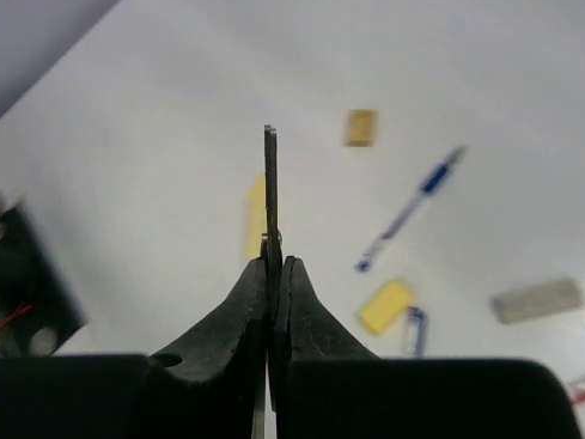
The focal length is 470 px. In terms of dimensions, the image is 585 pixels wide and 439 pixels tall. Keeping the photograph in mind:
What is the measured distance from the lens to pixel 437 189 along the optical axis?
15.44 inches

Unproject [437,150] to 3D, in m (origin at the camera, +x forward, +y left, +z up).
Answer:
(0.404, -0.124, 0.060)

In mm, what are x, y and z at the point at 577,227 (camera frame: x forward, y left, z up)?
(345, -210, -6)

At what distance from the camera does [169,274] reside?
0.460 meters

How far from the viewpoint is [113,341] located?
45.7 cm

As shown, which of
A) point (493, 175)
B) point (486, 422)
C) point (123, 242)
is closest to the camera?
point (486, 422)

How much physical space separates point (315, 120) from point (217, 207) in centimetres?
12.9

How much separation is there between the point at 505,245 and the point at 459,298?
53mm

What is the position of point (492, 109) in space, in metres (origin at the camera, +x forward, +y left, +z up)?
(0.398, -0.170, 0.094)

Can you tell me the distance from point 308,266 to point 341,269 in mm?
31

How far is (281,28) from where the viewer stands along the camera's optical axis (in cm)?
51.5

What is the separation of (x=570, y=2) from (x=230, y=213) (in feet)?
1.181

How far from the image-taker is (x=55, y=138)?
59.0cm

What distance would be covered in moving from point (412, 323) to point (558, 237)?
0.126 m

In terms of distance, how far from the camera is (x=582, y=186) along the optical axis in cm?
35.3

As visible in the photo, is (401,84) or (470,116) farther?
(401,84)

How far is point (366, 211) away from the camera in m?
0.409

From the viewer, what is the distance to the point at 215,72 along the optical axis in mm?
529

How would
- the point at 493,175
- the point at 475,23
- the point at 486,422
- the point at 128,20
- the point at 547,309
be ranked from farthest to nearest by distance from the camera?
the point at 128,20 → the point at 475,23 → the point at 493,175 → the point at 547,309 → the point at 486,422

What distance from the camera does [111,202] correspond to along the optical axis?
1.702ft

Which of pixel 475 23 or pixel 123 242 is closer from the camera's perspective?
pixel 475 23

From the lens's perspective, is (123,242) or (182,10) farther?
(182,10)

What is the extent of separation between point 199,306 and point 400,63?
0.971 feet
